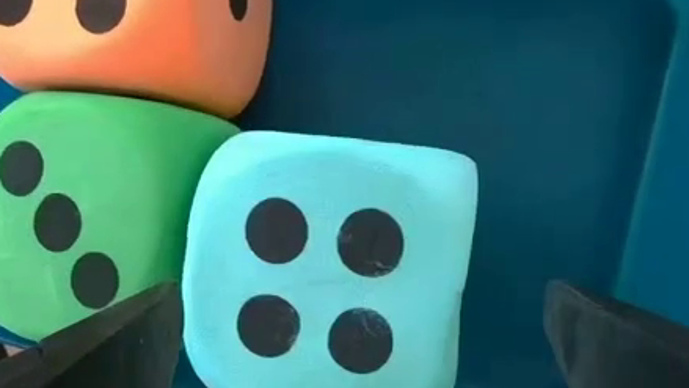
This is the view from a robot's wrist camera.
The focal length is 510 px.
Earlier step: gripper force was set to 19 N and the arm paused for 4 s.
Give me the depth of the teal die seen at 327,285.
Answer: 12.7 cm
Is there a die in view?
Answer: Yes, there are dice in view.
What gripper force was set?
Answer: The gripper force was set to 19 N.
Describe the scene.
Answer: Three large dice with black spots, one orange, one green and one light turquoise, sit on a dark blue surface that looks like a tray. They are grouped on the left and in the middle, leaving the right side mostly empty. Two dark gripper fingers reach in from the bottom of the view.
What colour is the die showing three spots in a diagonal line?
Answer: The die with the diagonal line of three spots is green.
